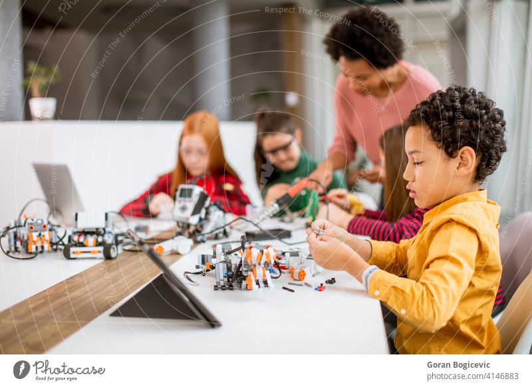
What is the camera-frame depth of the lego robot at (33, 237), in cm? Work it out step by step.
Opposite edges: (0, 234), (57, 234)
True size across the view ≈ 13.3 cm
Size in the image = 57 - 0 = 57 px
Focal length ≈ 430 px
Depth = focal length · true size / size in the image = 430 · 13.3 / 57 = 100.3 cm
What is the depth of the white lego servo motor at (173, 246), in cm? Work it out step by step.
Opposite edges: (154, 245), (193, 245)
True size across the view ≈ 9.5 cm
Size in the image = 193 - 154 = 39 px
Depth = focal length · true size / size in the image = 430 · 9.5 / 39 = 104.7 cm
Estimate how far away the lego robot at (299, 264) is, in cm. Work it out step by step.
Opposite edges: (284, 268), (321, 268)
True size across the view ≈ 7.1 cm
Size in the image = 321 - 284 = 37 px
Depth = focal length · true size / size in the image = 430 · 7.1 / 37 = 82.5 cm
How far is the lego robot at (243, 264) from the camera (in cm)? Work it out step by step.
Opposite edges: (196, 266), (277, 265)
True size across the view ≈ 14.8 cm
Size in the image = √((277 - 196)² + (266 - 265)²) = 81 px
Depth = focal length · true size / size in the image = 430 · 14.8 / 81 = 78.6 cm
